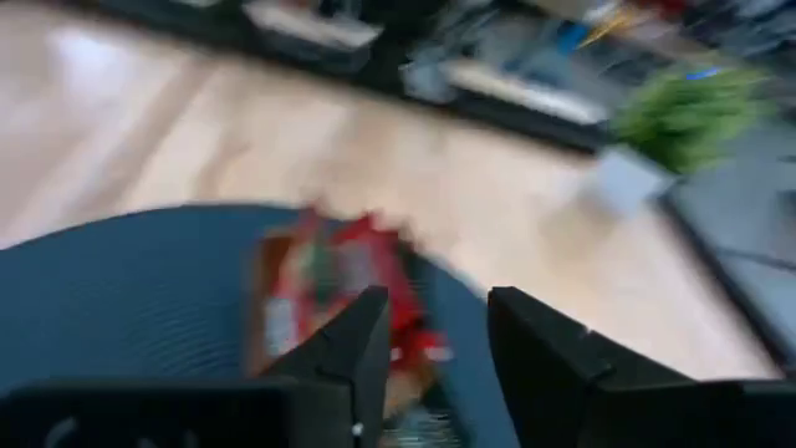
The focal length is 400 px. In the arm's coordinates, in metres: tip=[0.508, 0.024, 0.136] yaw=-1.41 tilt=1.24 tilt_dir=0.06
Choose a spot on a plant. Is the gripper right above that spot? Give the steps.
Plant: pixel (689, 111)
Going straight down, the gripper lands: below the picture
Gap right in the picture ~ 0.256 m
Gap up in the picture ~ 0.265 m
Picture right, in the arm's axes = (cos(yaw), sin(yaw)) = (cos(-1.41), sin(-1.41)) = (0.160, -0.987)
Picture up, in the arm's axes = (-sin(yaw), cos(yaw)) = (0.987, 0.160)
Move = gap right * picture right + gap up * picture up = 0.256 * (0.160, -0.987) + 0.265 * (0.987, 0.160) = (0.303, -0.210) m
Target = tip + move = (0.508, 0.024) + (0.303, -0.210) = (0.811, -0.186) m
Length of the move = sqrt(0.303**2 + (-0.210)**2) = 0.369 m
Lined up (within 0.02 m)? 0.369 >= 0.02, so no
